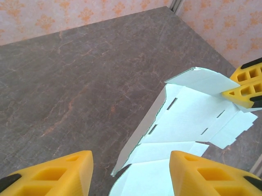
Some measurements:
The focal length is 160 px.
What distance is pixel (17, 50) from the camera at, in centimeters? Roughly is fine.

48 centimeters

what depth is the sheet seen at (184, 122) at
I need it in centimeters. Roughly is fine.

24 centimeters

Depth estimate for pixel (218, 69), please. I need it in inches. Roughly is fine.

25 inches

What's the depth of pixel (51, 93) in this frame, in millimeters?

433 millimeters

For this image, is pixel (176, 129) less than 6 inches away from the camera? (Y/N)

N

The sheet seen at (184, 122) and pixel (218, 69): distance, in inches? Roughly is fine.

20 inches

